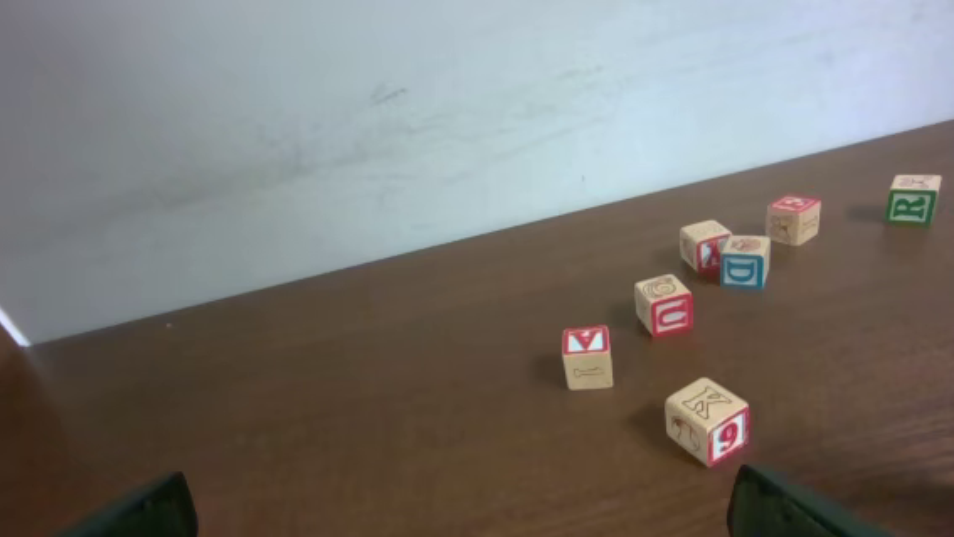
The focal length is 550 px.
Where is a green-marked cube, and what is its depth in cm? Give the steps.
Pixel: (914, 187)
Opposite edges: (911, 223), (916, 176)
Span in pixels = sqrt((916 - 911)**2 + (223 - 176)**2) = 47 px
Actual span ~ 3.7 cm
Depth = focal length * actual span / span in pixels = 550 * 3.7 / 47 = 43.3 cm
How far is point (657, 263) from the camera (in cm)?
48.3
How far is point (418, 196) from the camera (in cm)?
60.8
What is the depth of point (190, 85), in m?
0.54
